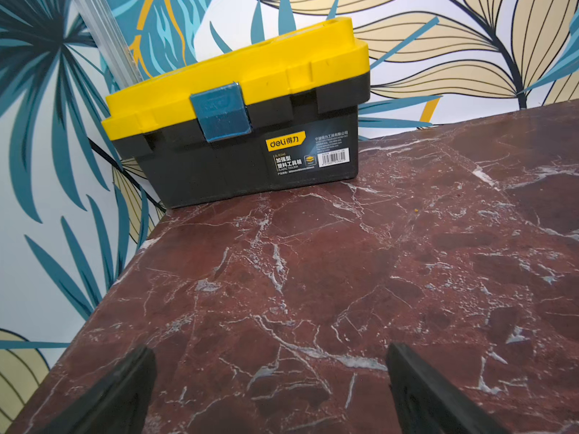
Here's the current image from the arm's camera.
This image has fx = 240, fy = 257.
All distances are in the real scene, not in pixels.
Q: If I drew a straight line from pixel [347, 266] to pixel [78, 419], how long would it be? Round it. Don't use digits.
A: nine inches
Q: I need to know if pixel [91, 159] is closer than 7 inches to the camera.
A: no
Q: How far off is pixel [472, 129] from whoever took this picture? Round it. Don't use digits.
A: sixteen inches
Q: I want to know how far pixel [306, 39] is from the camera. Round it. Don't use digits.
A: eleven inches
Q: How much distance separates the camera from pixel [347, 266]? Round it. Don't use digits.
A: ten inches
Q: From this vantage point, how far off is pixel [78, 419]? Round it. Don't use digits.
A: two inches
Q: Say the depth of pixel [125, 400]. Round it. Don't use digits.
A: three inches
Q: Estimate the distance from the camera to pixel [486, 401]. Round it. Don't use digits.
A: six inches
